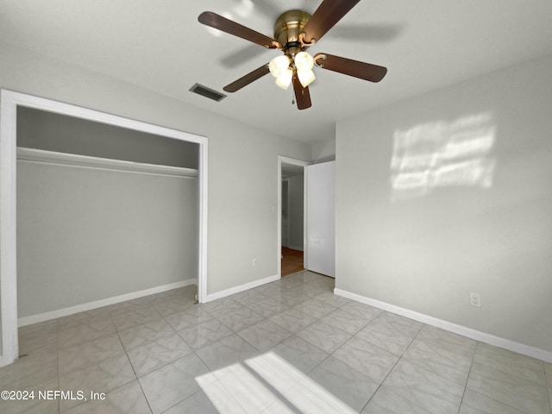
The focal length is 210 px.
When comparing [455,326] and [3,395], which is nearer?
[3,395]

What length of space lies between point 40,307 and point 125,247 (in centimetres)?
97

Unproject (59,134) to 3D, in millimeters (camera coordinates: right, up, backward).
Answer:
(-2573, 868, -2551)

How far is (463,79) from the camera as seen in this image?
2182 millimetres

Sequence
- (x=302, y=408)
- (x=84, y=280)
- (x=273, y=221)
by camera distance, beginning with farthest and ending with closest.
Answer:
(x=273, y=221) > (x=84, y=280) > (x=302, y=408)

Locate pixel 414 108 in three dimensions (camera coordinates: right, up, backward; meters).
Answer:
(1.62, 1.16, -2.51)

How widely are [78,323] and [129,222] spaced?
4.09ft

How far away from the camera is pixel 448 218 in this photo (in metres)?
2.28

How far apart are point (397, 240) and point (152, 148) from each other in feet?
12.1

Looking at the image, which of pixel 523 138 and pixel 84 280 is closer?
pixel 523 138

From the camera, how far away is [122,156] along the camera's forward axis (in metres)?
3.01

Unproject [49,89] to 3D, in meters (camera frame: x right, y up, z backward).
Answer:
(-2.00, 1.04, -1.89)

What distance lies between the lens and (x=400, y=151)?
2605 millimetres

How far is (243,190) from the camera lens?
10.9 ft

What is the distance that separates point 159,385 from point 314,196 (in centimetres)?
345

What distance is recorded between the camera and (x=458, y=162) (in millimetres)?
2217

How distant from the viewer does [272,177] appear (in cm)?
373

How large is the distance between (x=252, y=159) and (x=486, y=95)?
110 inches

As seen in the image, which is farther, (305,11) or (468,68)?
(468,68)

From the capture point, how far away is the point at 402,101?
2598 mm

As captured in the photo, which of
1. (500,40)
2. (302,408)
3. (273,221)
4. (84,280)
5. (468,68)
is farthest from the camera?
(273,221)

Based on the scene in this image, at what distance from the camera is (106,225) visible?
2805 millimetres

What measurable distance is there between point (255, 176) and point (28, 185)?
2.62 meters
